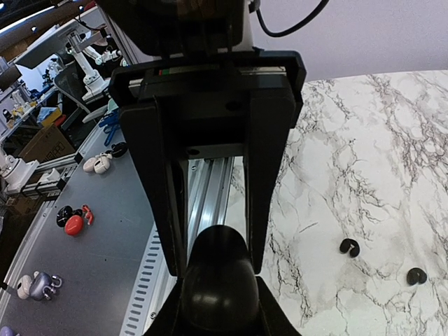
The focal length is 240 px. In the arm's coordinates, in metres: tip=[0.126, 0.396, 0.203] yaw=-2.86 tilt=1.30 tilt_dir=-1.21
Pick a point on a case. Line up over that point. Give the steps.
Case: pixel (218, 281)
Spot straight below the gripper: (221, 288)
Error right in the image ≈ 0.008 m
Error up in the image ≈ -0.009 m, after correcting for the viewing angle (in raw pixels, the point is above the landing spot)
Image right, in the arm's axes = (cos(yaw), sin(yaw)) = (cos(-2.86), sin(-2.86)) = (-0.961, -0.278)
Image up, in the arm's axes = (-sin(yaw), cos(yaw)) = (0.278, -0.961)
Move = error right × image right + error up × image up = 0.008 × (-0.961, -0.278) + (-0.009) × (0.278, -0.961) = (-0.010, 0.006) m
New position = tip + move = (0.126, 0.396) + (-0.010, 0.006) = (0.116, 0.402) m
Length of the move = √((-0.010)² + 0.006²) = 0.012 m
Lined up before the move (within 0.02 m)? 0.012 < 0.02, so yes
